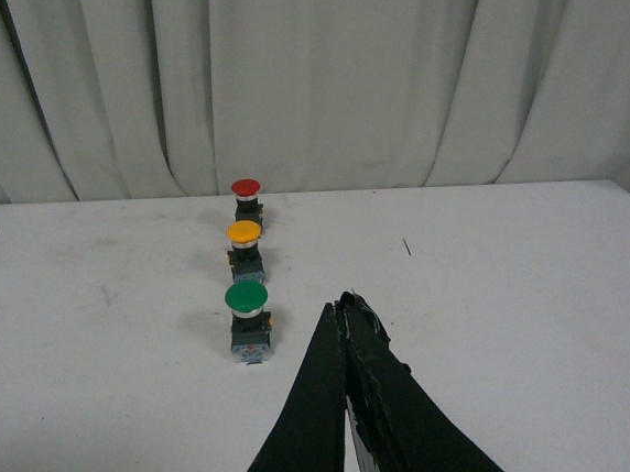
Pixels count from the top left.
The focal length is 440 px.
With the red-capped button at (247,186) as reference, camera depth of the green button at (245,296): closer.
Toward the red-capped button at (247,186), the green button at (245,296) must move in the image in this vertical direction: up.
